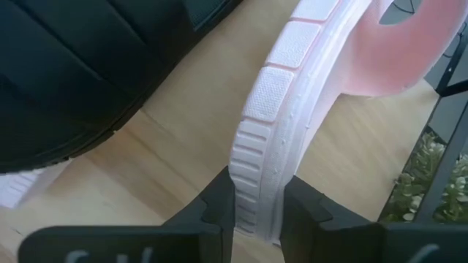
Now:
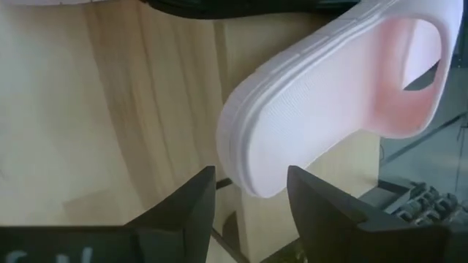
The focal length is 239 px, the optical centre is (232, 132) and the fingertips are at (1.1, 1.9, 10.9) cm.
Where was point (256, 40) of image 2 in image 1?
[186, 105]
